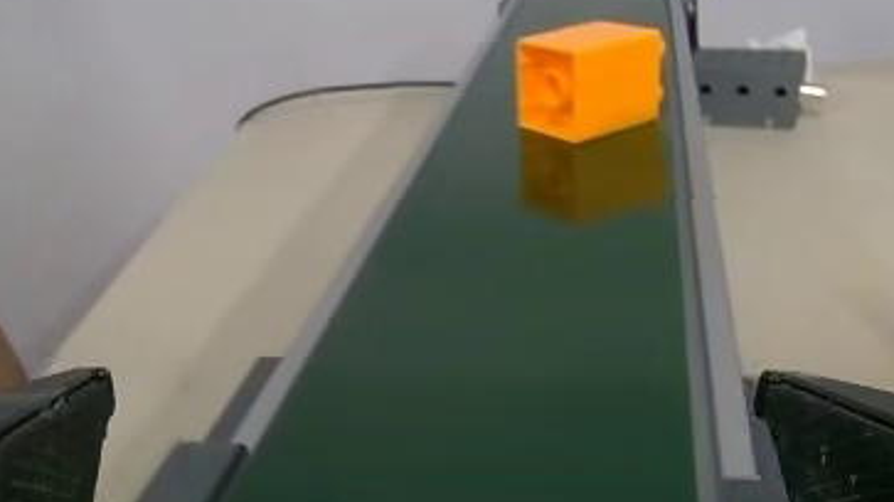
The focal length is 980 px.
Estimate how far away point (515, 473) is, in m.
0.163
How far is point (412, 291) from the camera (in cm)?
23.1
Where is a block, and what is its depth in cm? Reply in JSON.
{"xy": [589, 82], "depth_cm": 31.3}
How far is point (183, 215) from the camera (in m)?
0.529
